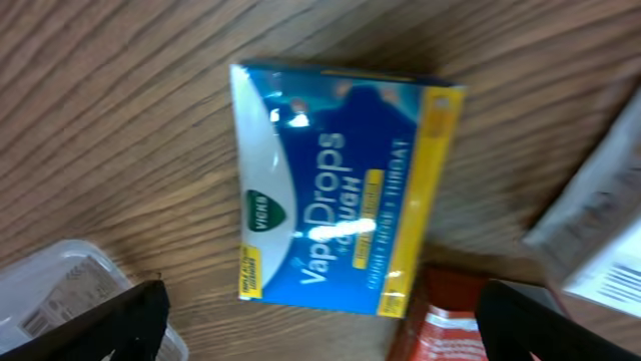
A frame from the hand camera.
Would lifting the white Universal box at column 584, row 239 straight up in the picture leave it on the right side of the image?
Yes.
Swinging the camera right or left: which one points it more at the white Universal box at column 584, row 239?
Right.
